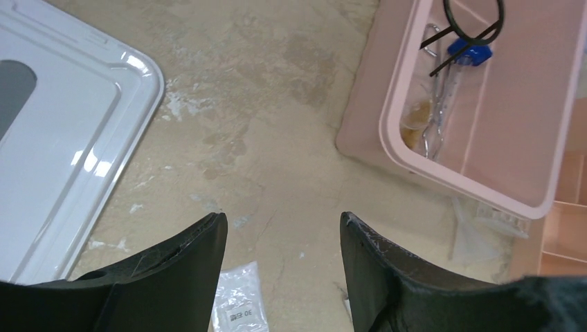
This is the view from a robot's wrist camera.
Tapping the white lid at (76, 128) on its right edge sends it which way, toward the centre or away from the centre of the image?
away from the centre
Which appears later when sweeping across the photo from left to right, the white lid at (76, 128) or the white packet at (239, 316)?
the white packet
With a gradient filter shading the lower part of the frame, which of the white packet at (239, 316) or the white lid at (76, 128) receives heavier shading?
the white packet
